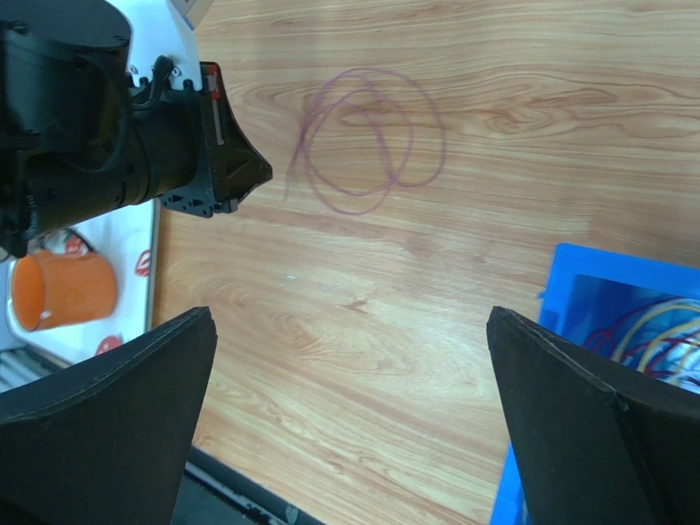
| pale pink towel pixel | no pale pink towel visible |
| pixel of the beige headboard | not in view |
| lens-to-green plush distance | not found |
| pixel of the blue plastic bin | [658, 268] |
